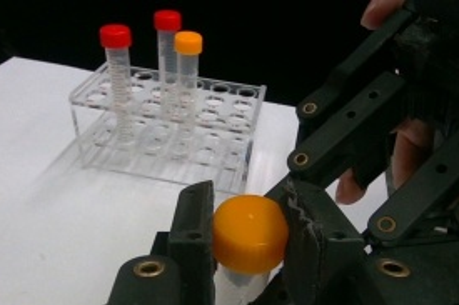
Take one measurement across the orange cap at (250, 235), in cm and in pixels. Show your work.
Actual size ≈ 2.0 cm
Edges: (250, 195), (250, 274)
Size in pixels = 274 - 195 = 79 px
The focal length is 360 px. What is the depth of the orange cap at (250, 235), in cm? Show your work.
Depth = focal length × actual size / size in pixels = 360 × 2.0 / 79 = 9.1 cm
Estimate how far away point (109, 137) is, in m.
0.346
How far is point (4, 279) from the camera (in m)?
0.246
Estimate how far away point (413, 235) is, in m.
0.104
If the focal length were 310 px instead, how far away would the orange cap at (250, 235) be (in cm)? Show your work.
Depth = focal length × actual size / size in pixels = 310 × 2.0 / 79 = 7.8 cm
